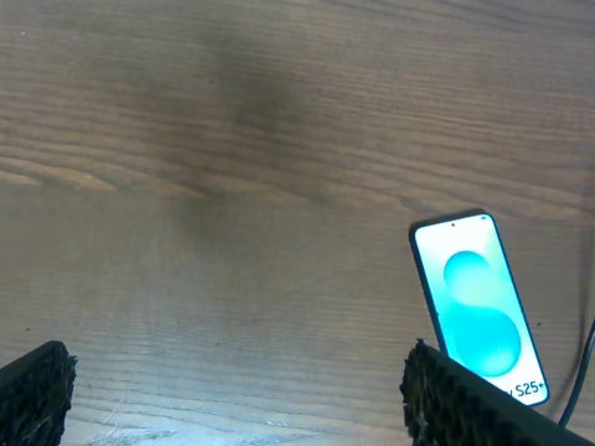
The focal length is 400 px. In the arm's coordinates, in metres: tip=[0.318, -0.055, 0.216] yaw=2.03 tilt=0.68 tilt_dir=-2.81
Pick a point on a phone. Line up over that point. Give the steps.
Phone: pixel (477, 314)
Where the gripper would land: (211, 329)
Offset right in the image ≈ 0.214 m
Offset up in the image ≈ 0.013 m
Image right, in the arm's axes = (cos(yaw), sin(yaw)) = (cos(2.03), sin(2.03)) = (-0.443, 0.896)
Image up, in the arm's axes = (-sin(yaw), cos(yaw)) = (-0.896, -0.443)
Move = offset right × image right + offset up × image up = 0.214 × (-0.443, 0.896) + 0.013 × (-0.896, -0.443) = (-0.106, 0.186) m
Goal = tip + move = (0.318, -0.055) + (-0.106, 0.186) = (0.212, 0.131) m
Length of the move = √((-0.106)² + 0.186²) = 0.214 m
Lined up before the move (within 0.02 m)? 0.214 ≥ 0.02, so no
